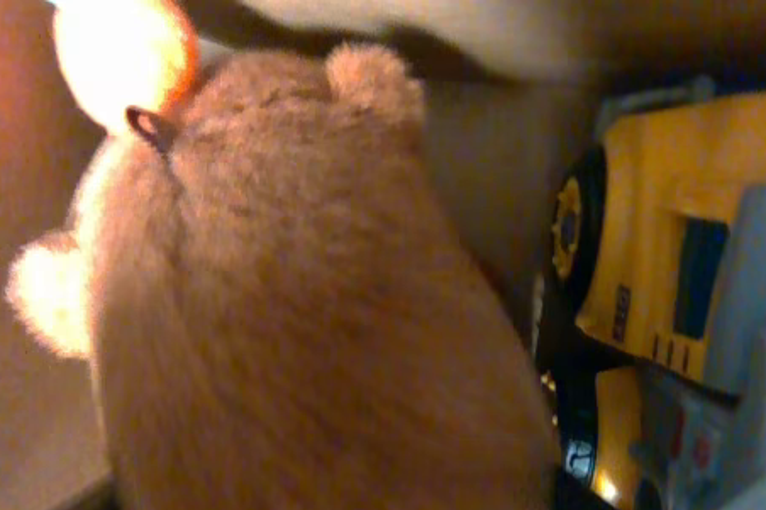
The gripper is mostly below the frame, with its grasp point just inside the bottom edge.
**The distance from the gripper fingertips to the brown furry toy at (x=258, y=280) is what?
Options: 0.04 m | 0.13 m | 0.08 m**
0.04 m

